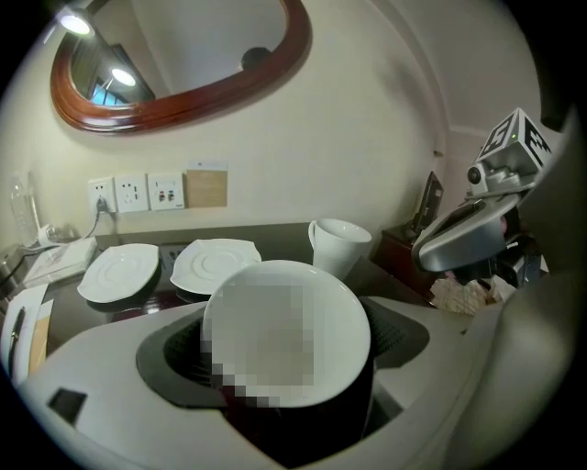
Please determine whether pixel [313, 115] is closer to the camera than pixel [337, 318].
No
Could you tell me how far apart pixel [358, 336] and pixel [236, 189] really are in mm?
382mm
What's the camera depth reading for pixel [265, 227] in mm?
407mm
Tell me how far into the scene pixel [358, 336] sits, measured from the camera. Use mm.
65mm
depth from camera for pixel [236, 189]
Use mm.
347mm
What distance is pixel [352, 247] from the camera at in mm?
166mm
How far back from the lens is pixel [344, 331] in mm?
72mm
